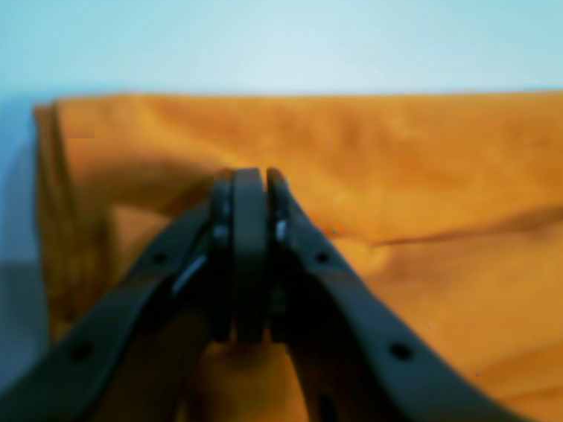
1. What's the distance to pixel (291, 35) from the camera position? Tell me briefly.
Looks like 13.2 cm.
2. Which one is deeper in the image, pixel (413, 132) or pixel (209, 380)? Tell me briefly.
I'd go with pixel (413, 132).
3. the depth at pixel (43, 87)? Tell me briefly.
Pixel (43, 87) sits about 11.2 cm away.
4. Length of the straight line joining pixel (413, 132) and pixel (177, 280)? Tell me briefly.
The distance is about 10.0 cm.
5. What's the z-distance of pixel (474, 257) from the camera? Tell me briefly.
The depth is 15.4 cm.
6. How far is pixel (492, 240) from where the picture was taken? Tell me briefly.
It's 15.7 cm away.
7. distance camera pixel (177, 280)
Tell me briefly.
Somewhere near 8.0 cm.
